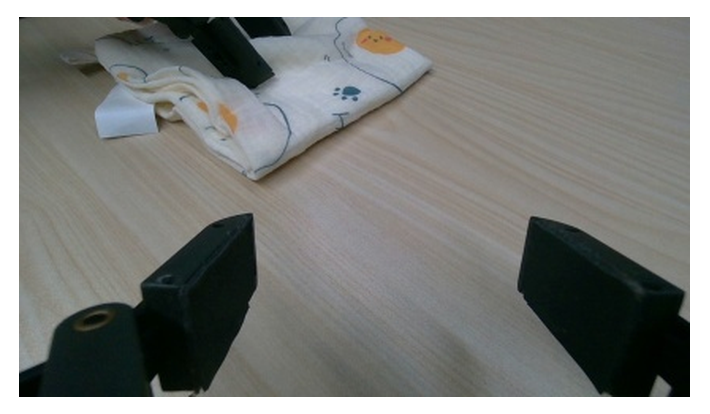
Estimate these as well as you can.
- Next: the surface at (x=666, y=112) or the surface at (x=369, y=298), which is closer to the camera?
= surface at (x=369, y=298)
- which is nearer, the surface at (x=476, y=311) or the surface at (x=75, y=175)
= surface at (x=476, y=311)
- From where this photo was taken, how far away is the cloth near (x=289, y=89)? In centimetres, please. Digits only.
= 19.5
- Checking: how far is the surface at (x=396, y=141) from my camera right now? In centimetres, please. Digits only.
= 18.6
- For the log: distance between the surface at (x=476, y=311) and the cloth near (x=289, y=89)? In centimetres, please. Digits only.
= 15.0
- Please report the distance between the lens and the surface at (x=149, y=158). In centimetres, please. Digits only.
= 17.6
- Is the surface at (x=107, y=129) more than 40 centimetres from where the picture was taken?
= No.
